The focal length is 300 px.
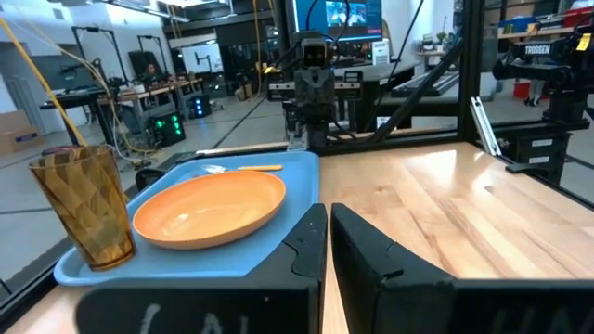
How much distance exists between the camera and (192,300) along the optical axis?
0.035 m

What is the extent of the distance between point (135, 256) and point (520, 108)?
455.5 cm

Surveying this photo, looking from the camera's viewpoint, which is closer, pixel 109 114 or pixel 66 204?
pixel 66 204

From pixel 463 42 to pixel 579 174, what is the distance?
8.228 ft

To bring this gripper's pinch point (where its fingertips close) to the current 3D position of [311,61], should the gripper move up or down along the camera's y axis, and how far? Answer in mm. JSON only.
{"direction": "up", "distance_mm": 229}

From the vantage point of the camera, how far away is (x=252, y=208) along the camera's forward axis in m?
0.526

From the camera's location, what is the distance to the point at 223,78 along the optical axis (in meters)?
5.837

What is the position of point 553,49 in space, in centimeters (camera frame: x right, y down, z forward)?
(60.8, -28.9, 71.1)

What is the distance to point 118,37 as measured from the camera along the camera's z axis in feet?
16.875

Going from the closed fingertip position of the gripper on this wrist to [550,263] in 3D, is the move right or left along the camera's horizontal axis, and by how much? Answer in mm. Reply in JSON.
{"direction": "right", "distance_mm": 265}

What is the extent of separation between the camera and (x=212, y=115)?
582.8 cm

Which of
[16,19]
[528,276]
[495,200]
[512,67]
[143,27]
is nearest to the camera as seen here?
[528,276]

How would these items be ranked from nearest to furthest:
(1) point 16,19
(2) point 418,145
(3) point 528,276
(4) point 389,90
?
(3) point 528,276
(2) point 418,145
(4) point 389,90
(1) point 16,19

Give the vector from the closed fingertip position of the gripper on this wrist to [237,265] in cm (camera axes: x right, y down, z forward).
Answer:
(-9.1, 10.5, 27.9)

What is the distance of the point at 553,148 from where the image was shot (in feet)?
2.365

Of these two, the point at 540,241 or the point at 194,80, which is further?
the point at 194,80

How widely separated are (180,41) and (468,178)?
20.005 ft

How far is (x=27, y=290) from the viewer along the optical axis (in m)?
0.373

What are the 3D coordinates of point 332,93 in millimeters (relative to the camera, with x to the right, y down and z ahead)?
(62, -145, 566)

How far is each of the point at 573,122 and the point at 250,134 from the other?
3.838 metres

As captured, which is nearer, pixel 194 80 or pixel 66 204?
pixel 66 204

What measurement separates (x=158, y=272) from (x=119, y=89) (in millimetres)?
5100

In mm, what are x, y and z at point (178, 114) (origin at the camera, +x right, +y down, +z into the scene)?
(-1978, -911, 4904)

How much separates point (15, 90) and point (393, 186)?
21.612ft

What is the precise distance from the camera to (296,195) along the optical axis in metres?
0.563

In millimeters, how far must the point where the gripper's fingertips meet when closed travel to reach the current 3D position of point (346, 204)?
409

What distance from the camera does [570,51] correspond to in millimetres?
666
